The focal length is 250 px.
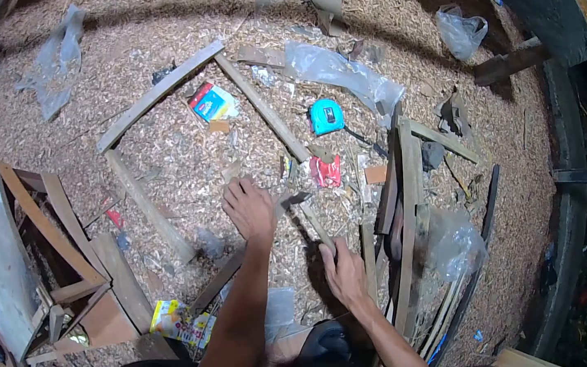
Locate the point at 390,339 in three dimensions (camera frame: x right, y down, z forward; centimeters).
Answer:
(16.7, 26.0, 34.6)

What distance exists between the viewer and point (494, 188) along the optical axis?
2.197ft

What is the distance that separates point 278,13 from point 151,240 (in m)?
0.607

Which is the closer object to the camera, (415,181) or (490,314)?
(415,181)

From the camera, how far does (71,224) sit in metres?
0.382

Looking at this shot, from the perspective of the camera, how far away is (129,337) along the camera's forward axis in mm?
395

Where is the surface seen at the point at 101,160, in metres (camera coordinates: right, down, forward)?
(-0.413, -0.055, 0.430)

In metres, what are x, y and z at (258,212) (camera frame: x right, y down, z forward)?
(-0.068, 0.056, 0.491)

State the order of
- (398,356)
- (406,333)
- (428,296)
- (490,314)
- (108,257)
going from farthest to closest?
(490,314), (428,296), (406,333), (108,257), (398,356)

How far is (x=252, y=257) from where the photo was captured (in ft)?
1.343

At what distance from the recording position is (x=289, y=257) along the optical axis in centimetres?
54.2

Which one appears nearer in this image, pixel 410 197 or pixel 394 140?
pixel 410 197

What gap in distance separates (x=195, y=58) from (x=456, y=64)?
0.776m

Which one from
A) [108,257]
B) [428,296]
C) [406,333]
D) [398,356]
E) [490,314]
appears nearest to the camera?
[398,356]

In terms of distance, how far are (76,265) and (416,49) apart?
1006 millimetres

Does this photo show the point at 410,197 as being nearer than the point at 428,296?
Yes

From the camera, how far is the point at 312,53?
56.3 centimetres

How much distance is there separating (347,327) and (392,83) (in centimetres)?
64.3

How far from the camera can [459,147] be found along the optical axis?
25.06 inches

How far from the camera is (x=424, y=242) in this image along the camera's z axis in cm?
52.2

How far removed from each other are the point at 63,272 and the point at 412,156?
790 mm

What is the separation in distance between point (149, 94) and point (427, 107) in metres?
0.716

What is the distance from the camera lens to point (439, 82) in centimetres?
64.2
